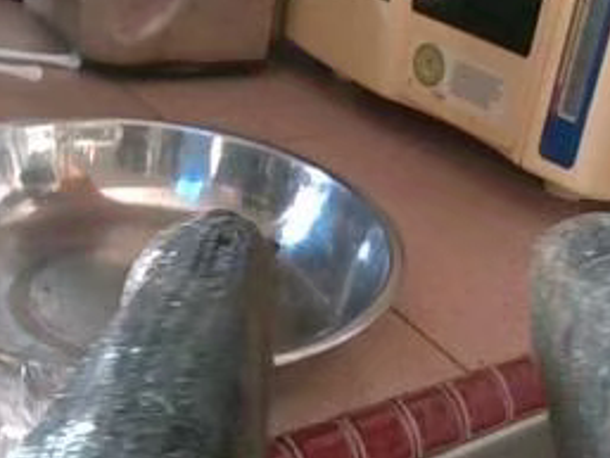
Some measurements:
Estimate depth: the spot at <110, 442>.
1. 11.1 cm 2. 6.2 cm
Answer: 2
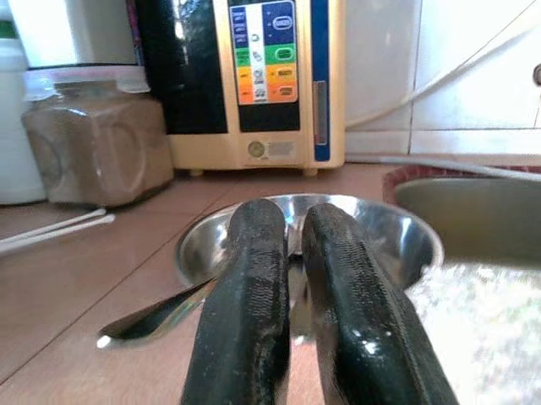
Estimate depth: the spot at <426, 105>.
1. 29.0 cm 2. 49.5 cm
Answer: 2
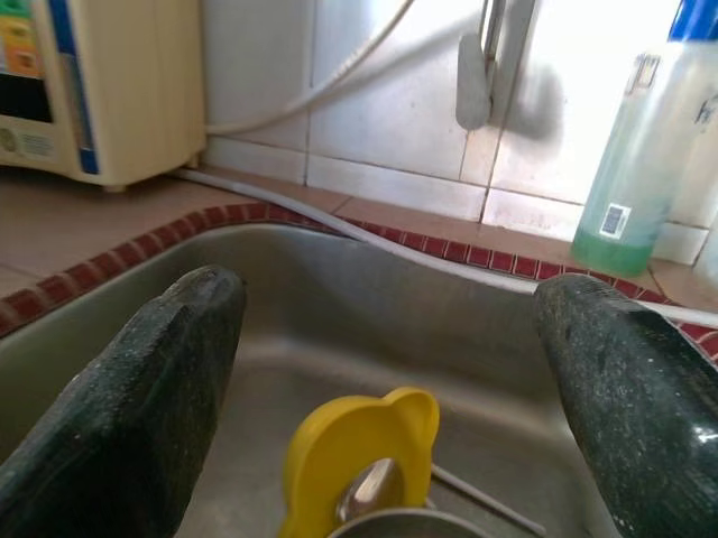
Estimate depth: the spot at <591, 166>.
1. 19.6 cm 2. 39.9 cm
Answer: 2
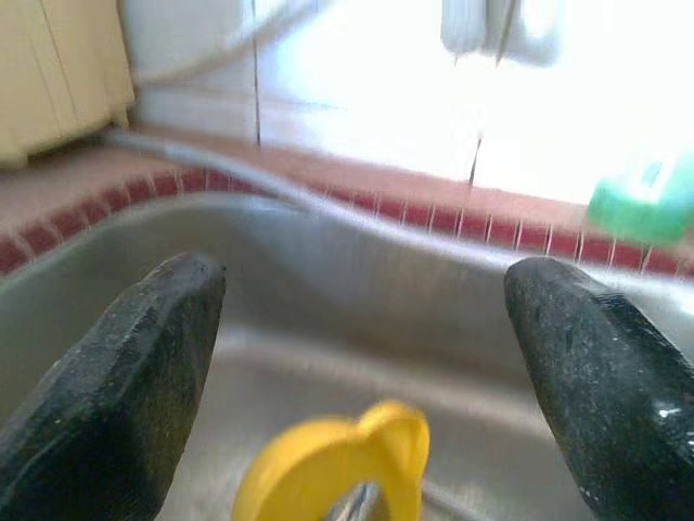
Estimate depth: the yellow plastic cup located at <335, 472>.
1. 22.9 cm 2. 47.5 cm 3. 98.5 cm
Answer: 1
